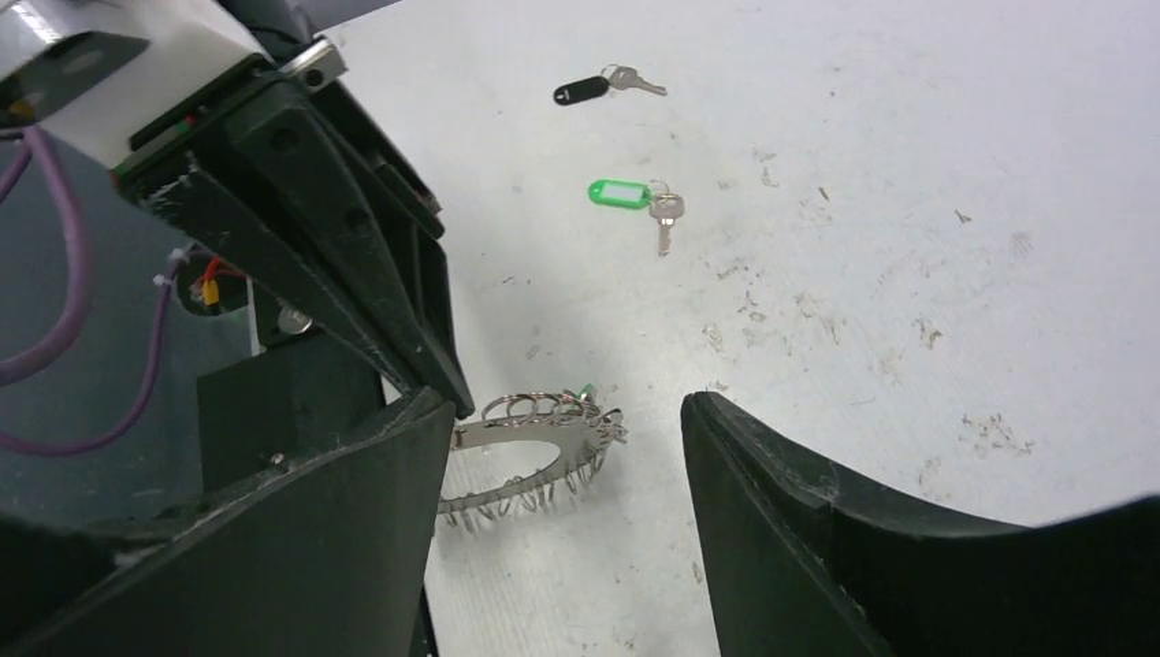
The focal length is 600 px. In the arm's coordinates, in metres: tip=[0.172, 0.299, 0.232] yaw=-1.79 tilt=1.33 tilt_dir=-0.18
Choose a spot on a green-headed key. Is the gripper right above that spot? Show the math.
Green-headed key: pixel (623, 193)
Where the gripper would land: (632, 525)
Gap right in the image ~ 0.003 m
Gap up in the image ~ 0.243 m
Image right, in the arm's axes = (cos(yaw), sin(yaw)) = (cos(-1.79), sin(-1.79)) = (-0.217, -0.976)
Image up, in the arm's axes = (-sin(yaw), cos(yaw)) = (0.976, -0.217)
Move = gap right * image right + gap up * image up = 0.003 * (-0.217, -0.976) + 0.243 * (0.976, -0.217) = (0.237, -0.056) m
Goal = tip + move = (0.172, 0.299) + (0.237, -0.056) = (0.409, 0.243) m
Length of the move = sqrt(0.237**2 + (-0.056)**2) = 0.244 m
Lined up (within 0.02 m)? 0.244 >= 0.02, so no
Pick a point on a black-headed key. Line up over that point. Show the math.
Black-headed key: pixel (582, 91)
Where the gripper would land: (632, 525)
Gap right in the image ~ -0.027 m
Gap up in the image ~ 0.355 m
Image right, in the arm's axes = (cos(yaw), sin(yaw)) = (cos(-1.79), sin(-1.79)) = (-0.217, -0.976)
Image up, in the arm's axes = (-sin(yaw), cos(yaw)) = (0.976, -0.217)
Move = gap right * image right + gap up * image up = -0.027 * (-0.217, -0.976) + 0.355 * (0.976, -0.217) = (0.352, -0.051) m
Goal = tip + move = (0.172, 0.299) + (0.352, -0.051) = (0.524, 0.248) m
Length of the move = sqrt(0.352**2 + (-0.051)**2) = 0.356 m
Lined up already (within 0.02 m)? 0.356 >= 0.02, so no
